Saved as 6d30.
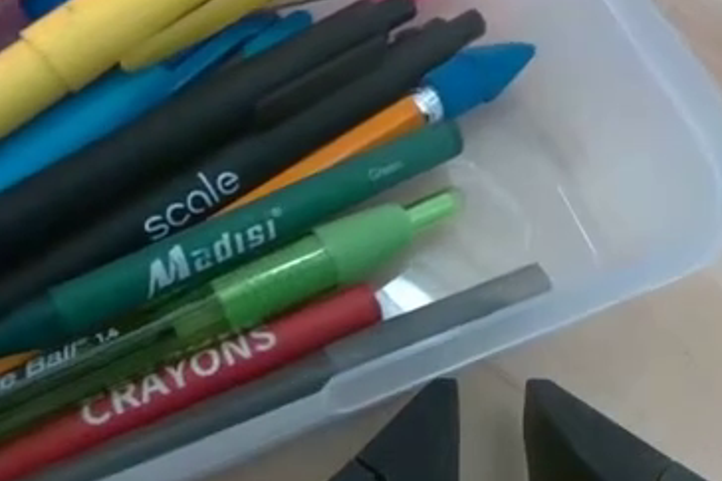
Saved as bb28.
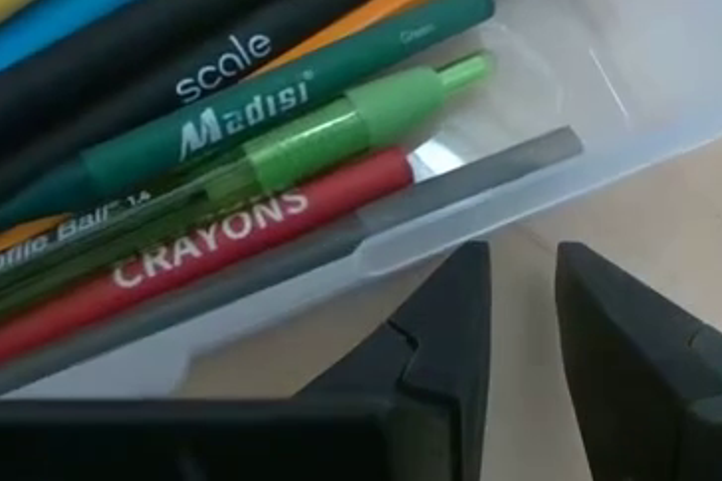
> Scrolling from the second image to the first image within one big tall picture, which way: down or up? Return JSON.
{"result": "up"}
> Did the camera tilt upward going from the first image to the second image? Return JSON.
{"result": "no"}
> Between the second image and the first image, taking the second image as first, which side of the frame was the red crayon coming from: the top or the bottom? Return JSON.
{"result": "the top"}
